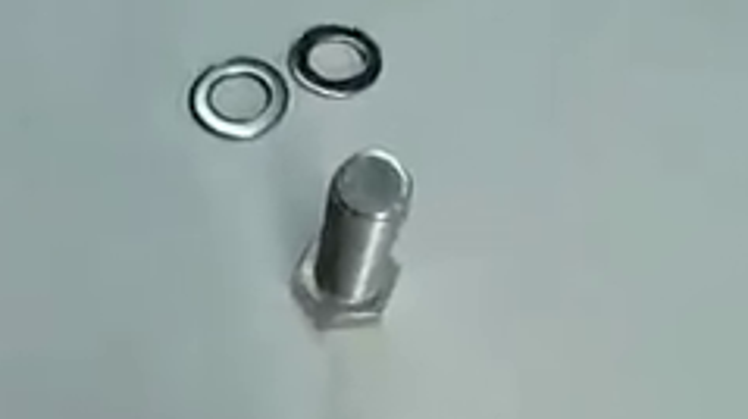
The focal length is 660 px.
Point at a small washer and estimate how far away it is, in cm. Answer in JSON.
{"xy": [245, 67], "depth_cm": 23.4}
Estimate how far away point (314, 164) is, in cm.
22.1
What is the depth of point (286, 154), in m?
0.22
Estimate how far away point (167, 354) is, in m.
0.18
